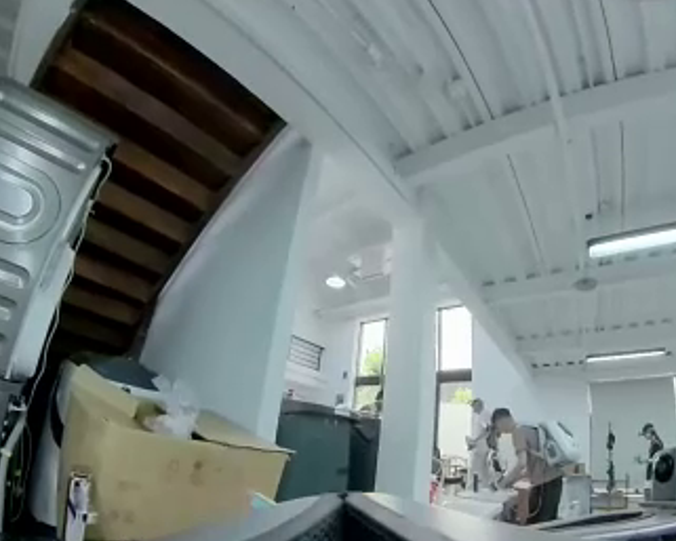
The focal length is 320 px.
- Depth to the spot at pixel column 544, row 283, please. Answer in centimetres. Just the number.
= 308.8
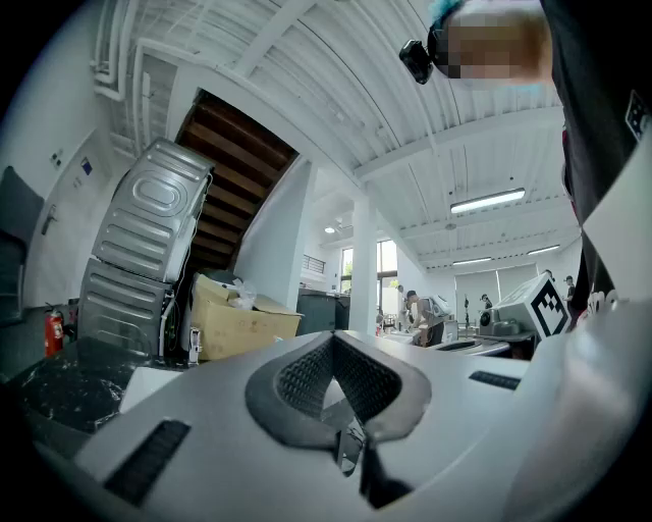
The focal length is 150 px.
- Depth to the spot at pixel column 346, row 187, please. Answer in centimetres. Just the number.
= 188.2
